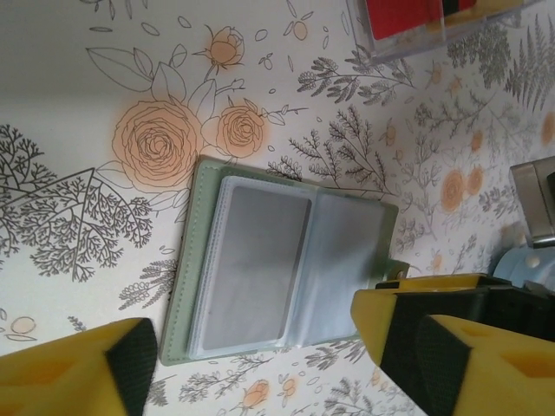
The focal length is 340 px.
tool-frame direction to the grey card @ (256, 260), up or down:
down
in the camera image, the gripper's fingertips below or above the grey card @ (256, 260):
below
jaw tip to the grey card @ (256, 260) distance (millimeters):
89
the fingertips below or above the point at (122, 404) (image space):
above
